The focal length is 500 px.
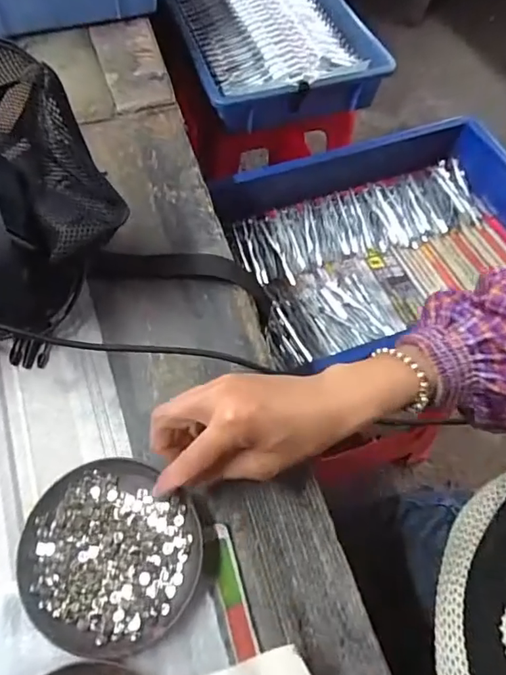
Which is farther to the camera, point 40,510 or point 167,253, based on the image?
point 167,253

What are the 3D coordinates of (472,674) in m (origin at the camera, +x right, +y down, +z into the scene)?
(0.148, 0.231, 0.377)

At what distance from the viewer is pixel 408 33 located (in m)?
1.72

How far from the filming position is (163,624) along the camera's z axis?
311 millimetres

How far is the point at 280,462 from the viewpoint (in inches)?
12.83

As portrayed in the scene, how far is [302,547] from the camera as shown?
0.36 metres

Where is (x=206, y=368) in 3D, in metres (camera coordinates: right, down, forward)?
(-0.041, 0.024, 0.413)

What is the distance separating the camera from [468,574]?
414 millimetres

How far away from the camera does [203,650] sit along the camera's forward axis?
1.034 ft

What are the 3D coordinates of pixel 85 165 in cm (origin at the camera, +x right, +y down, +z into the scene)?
(-12.6, -12.9, 35.7)

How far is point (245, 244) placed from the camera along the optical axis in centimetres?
65.6

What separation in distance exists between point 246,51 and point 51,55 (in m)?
0.32

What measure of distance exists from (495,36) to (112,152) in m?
1.70

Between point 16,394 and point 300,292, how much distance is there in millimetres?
363

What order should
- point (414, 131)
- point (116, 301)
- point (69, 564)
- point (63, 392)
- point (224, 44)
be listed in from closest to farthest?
point (69, 564)
point (63, 392)
point (116, 301)
point (414, 131)
point (224, 44)

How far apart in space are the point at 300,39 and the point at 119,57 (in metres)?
0.29

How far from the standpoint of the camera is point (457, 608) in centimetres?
40.3

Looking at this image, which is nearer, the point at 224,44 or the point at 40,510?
the point at 40,510

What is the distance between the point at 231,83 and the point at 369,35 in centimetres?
23.3

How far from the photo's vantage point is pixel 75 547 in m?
0.33

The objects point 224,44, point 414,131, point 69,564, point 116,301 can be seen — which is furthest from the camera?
point 224,44

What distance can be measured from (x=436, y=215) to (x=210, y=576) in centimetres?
56.1
